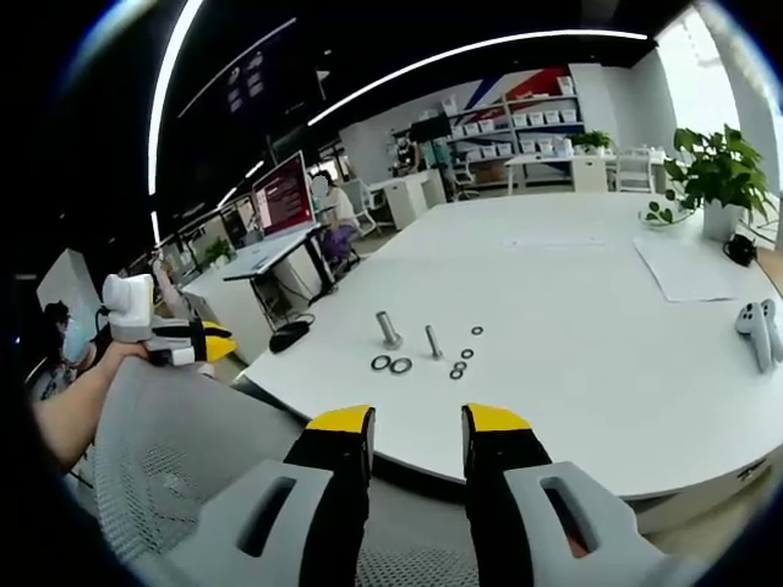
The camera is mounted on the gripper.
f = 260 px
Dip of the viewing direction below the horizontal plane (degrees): 27
